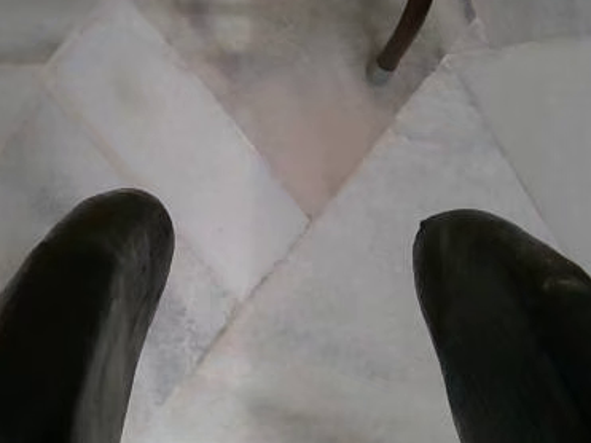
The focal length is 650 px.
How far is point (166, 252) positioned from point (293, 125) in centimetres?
56.0

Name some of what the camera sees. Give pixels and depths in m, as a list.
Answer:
- pale marble floor (284,338): 0.663 m

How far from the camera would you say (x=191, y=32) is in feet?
2.034

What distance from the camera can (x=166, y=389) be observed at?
636 millimetres

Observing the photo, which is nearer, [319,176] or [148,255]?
[148,255]

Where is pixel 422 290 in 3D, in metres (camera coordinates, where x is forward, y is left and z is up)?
(0.105, -0.020, -0.011)

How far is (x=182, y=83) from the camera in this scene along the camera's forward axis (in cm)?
62.1

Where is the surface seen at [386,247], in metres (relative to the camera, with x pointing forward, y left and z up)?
(0.684, -0.094, -0.027)

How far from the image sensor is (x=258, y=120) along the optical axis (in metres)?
0.643

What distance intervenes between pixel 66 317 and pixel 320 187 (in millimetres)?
602

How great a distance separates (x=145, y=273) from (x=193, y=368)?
1.896ft

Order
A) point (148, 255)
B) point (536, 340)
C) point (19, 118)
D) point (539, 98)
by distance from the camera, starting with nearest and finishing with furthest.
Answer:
point (536, 340) → point (148, 255) → point (19, 118) → point (539, 98)

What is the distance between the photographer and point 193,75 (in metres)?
0.623

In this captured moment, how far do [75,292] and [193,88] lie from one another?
1.906 feet

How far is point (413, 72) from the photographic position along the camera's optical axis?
0.680 metres

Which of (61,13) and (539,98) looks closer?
(61,13)

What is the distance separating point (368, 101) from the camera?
26.36 inches

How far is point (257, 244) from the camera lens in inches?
25.60
